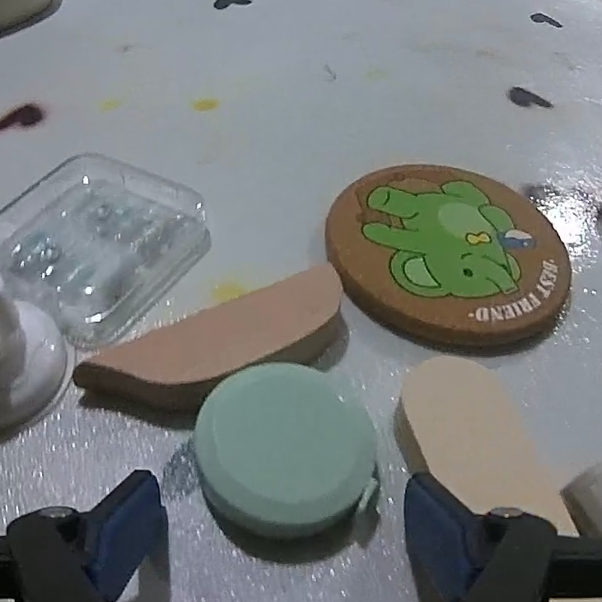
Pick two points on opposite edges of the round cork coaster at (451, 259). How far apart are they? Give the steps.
Actual size ≈ 9.5 cm
Edges: (327, 215), (567, 295)
Apparent size = √((567 − 327)² + (295 − 215)²) = 253 px
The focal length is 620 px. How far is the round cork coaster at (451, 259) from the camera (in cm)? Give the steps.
Distance from the camera = focal length × actual size / apparent size = 620 × 9.5 / 253 = 23.3 cm
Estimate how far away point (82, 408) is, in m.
0.182
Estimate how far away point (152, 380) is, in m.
0.173
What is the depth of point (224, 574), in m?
0.152
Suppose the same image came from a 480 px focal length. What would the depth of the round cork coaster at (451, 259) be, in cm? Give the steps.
Distance from the camera = focal length × actual size / apparent size = 480 × 9.5 / 253 = 18.0 cm
